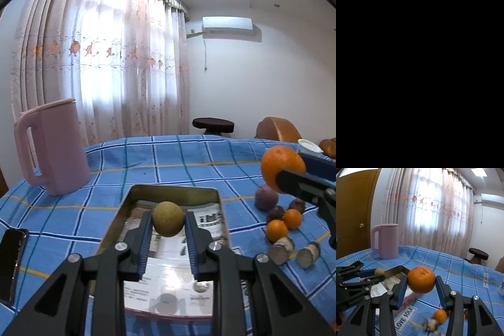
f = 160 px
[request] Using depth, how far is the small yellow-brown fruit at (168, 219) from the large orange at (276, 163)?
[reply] 3.8in
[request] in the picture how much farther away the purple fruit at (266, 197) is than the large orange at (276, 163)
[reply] 5.4in
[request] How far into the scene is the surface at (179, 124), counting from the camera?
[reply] 91.7in
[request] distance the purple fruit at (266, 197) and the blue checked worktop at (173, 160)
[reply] 10.3in
